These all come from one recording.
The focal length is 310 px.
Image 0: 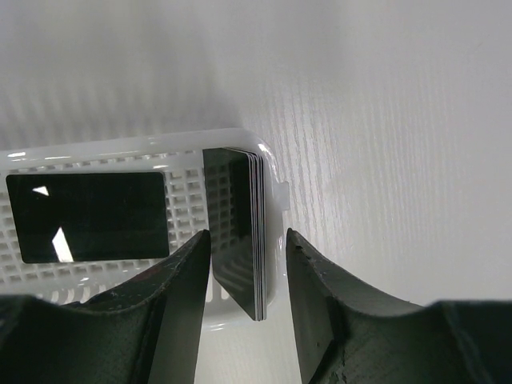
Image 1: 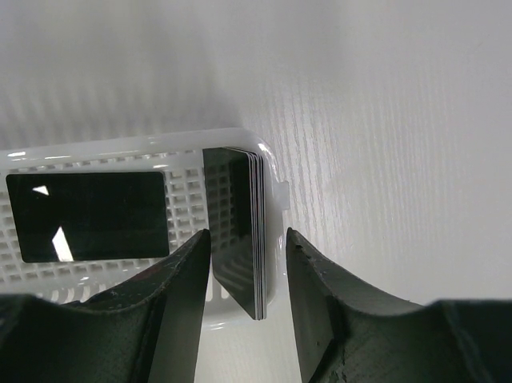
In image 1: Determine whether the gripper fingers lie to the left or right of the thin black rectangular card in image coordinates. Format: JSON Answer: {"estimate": "right"}
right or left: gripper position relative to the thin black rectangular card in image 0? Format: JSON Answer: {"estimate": "right"}
